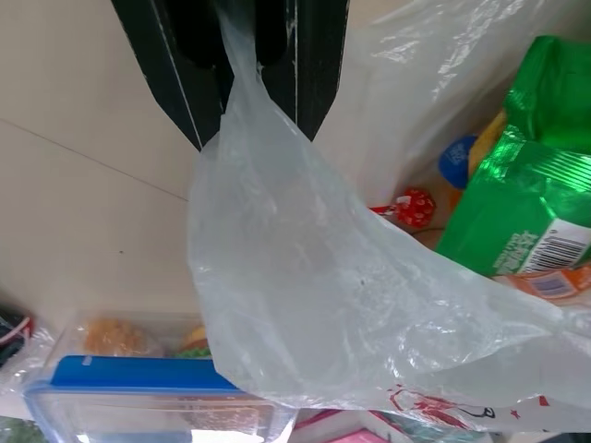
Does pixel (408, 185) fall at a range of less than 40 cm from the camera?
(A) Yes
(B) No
(A)
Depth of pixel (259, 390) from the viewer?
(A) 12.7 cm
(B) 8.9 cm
(A)
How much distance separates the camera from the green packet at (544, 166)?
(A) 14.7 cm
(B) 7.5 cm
(A)
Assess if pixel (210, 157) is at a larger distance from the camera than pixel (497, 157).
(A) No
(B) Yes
(A)
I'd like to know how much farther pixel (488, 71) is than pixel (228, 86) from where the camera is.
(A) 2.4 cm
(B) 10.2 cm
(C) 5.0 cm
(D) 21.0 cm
(B)
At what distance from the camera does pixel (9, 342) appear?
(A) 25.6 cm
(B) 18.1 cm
(A)
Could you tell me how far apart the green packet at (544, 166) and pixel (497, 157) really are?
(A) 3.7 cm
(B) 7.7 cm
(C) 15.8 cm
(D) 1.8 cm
(D)
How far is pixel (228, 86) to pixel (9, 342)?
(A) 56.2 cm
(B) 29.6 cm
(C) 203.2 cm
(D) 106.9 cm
(B)
